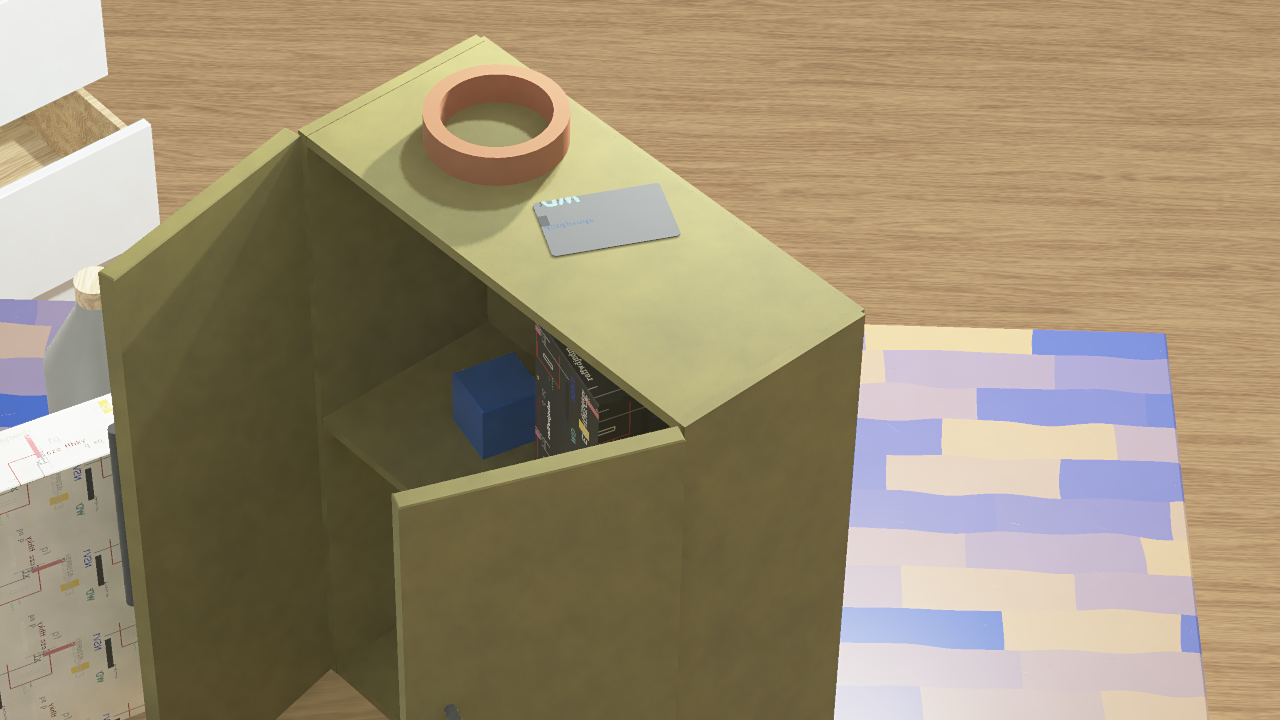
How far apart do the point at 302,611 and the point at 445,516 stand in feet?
1.778

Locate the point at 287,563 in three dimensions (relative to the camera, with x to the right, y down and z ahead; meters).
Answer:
(-0.256, 0.148, 2.746)

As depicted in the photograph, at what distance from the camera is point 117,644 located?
2.777 metres

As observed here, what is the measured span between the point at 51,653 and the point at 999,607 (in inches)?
28.81

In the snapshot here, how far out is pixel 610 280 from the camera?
2412 mm

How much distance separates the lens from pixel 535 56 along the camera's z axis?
4.757m

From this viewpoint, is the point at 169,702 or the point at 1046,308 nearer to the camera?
the point at 169,702

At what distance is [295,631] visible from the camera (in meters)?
2.799

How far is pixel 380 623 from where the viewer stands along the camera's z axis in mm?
2877

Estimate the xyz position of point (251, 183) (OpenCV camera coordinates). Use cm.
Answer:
(-25.6, -11.6, 248.9)

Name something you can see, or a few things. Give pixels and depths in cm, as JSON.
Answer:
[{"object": "card", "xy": [606, 219], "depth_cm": 245.4}]

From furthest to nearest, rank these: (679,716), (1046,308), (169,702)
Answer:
1. (1046,308)
2. (169,702)
3. (679,716)

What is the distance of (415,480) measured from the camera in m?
2.644

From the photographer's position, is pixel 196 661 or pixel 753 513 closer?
pixel 753 513

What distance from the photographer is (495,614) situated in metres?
2.351

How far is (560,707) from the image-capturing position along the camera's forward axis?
2.432m

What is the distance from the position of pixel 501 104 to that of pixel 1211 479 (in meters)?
1.862

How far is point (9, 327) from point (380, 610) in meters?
0.485
